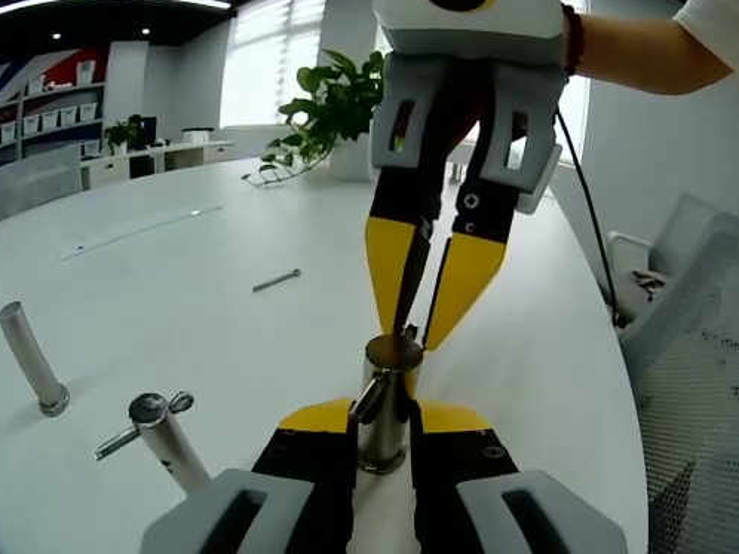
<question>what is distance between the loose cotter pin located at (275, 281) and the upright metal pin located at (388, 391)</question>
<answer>Estimated: 19 centimeters.</answer>
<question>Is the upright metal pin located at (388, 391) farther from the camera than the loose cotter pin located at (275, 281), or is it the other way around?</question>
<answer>The more distant is the loose cotter pin.</answer>
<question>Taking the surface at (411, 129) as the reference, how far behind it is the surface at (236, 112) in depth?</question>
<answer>It's 321 centimeters farther away.</answer>
